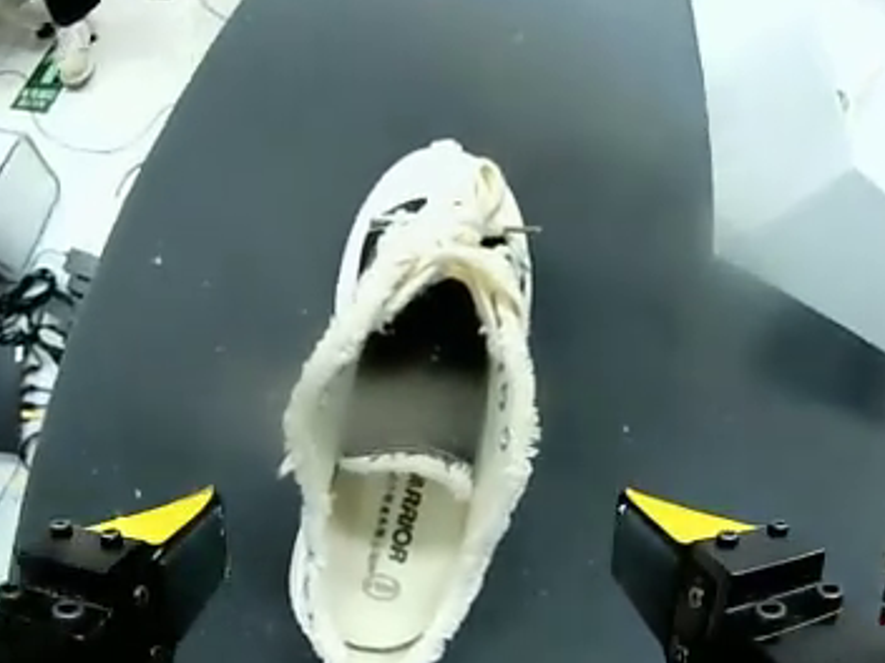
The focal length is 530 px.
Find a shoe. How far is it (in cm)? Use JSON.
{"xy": [398, 506], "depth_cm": 23.6}
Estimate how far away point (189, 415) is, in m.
0.245
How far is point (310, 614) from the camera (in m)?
0.189
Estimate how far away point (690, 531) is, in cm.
7.3
